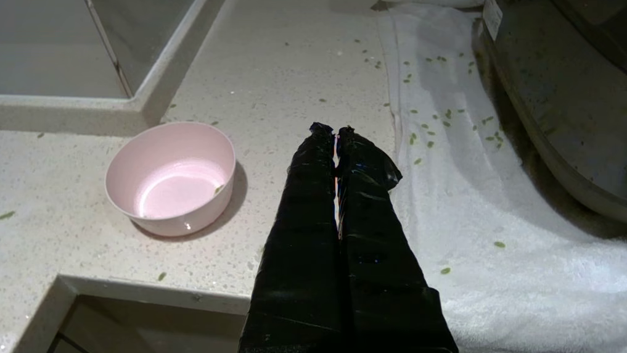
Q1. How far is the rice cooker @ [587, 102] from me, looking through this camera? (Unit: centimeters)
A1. 30 cm

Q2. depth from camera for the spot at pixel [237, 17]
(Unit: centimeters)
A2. 64 cm

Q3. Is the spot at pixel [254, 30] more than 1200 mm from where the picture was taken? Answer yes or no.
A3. No

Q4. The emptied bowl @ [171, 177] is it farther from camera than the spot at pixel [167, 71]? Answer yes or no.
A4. No

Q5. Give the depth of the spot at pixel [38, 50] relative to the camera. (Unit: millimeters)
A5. 398 mm

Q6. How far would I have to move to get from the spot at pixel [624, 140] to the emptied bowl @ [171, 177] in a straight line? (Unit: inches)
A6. 15 in

